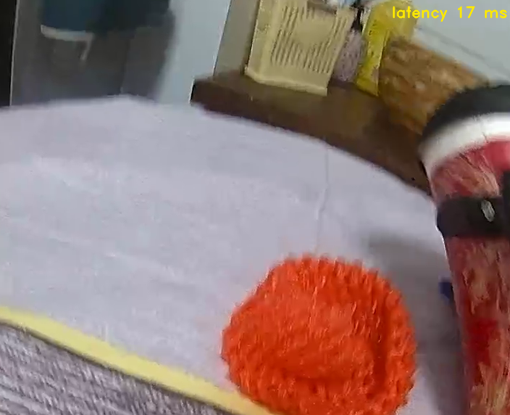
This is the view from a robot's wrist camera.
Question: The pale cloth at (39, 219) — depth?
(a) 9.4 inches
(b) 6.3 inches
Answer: a

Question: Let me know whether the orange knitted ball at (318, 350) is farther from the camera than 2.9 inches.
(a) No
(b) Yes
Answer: b

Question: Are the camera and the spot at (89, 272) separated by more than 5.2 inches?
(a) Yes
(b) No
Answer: a

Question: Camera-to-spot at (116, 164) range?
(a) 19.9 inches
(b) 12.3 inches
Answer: b

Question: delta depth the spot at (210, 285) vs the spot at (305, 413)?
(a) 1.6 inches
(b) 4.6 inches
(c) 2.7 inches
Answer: c

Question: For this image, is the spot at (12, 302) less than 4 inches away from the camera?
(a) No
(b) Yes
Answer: a

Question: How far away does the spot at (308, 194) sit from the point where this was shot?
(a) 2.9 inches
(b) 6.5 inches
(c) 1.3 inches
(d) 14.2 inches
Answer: d

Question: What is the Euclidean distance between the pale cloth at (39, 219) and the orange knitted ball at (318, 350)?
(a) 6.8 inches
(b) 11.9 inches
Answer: a

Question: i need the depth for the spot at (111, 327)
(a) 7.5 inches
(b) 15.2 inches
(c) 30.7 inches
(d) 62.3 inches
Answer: a

